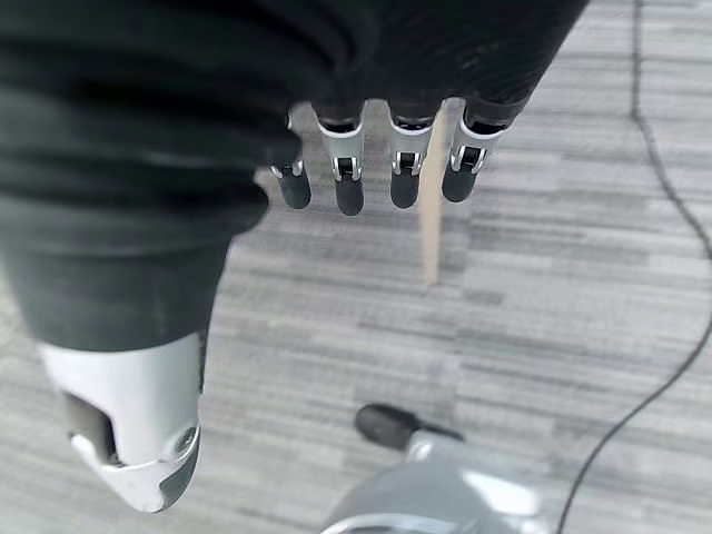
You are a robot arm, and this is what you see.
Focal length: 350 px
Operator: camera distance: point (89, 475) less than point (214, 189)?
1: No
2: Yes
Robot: 1
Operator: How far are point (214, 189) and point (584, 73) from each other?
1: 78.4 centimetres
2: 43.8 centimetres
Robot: 1
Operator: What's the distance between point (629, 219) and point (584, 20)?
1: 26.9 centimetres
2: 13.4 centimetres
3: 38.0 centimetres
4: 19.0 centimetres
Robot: 3
